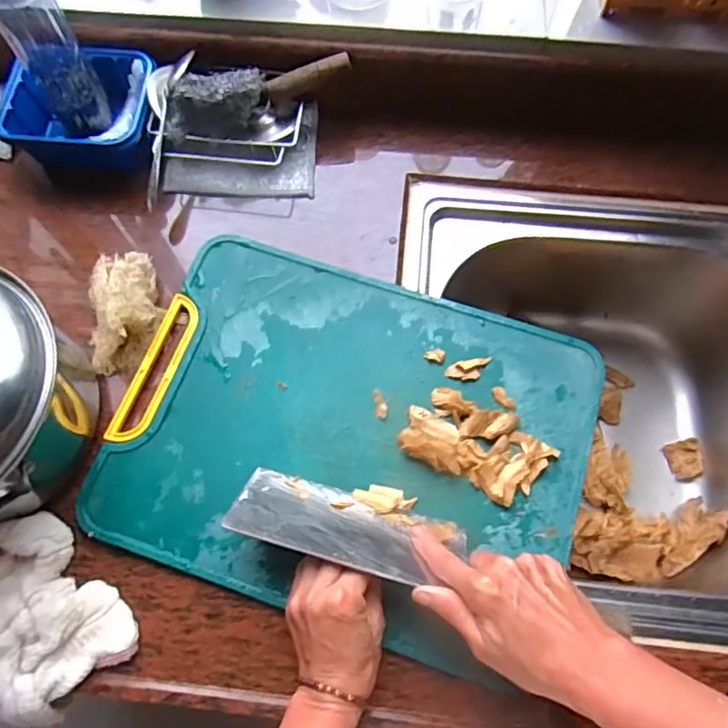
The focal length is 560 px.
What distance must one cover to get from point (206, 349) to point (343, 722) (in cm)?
31.8

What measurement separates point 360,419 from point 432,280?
8.16 inches

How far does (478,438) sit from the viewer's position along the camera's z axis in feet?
1.567

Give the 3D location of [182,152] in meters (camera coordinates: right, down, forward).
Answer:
(-0.182, -0.212, 0.558)

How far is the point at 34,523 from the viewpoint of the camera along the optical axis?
0.454 m

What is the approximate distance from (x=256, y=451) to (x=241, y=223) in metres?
0.239

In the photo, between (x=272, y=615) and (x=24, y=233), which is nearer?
(x=272, y=615)

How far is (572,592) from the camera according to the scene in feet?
1.203

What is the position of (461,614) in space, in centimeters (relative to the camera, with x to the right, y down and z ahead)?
(6.5, 16.7, 37.1)

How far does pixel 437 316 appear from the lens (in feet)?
1.721

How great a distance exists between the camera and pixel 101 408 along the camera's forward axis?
0.500 meters

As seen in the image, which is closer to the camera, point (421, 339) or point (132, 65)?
point (421, 339)

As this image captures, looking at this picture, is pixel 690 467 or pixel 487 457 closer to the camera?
pixel 487 457

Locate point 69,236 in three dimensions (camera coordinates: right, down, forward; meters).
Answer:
(-0.303, -0.131, 0.572)

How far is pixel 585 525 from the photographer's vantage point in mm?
655

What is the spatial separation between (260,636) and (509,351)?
12.60 inches

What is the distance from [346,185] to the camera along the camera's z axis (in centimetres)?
58.9

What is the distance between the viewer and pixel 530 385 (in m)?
0.501

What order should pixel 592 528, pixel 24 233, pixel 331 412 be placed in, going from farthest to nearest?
pixel 592 528
pixel 24 233
pixel 331 412

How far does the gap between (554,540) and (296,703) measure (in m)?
0.231

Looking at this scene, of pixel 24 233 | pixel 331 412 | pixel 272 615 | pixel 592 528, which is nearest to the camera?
pixel 272 615

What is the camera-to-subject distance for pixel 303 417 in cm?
49.4

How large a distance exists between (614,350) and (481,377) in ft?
1.153
